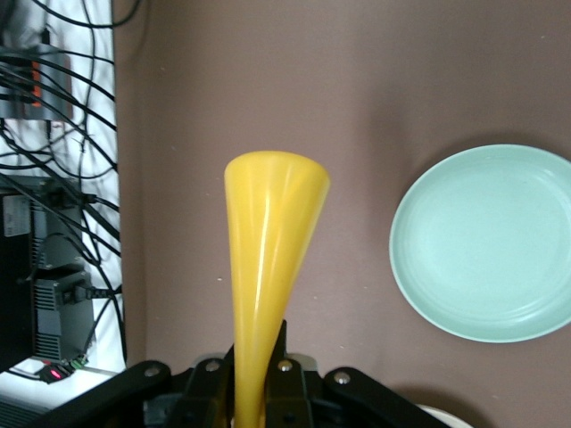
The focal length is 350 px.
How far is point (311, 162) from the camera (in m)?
0.152
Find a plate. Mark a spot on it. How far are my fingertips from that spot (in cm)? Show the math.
Where the fingertips would meet: pixel (265, 340), depth ≈ 16.4 cm
Plate: pixel (480, 244), depth ≈ 35.8 cm
Ahead = object depth - fingertip depth = 35.8 - 16.4 = 19.4 cm
Right of the fingertips ≈ 21.2 cm
Down from the fingertips ≈ -2.9 cm
Total distance = sqrt(ahead^2 + right^2 + down^2) = sqrt(19.4^2 + 21.2^2 + (-2.9)^2) = 28.9 cm
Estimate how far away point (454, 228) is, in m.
0.362
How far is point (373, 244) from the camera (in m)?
0.393
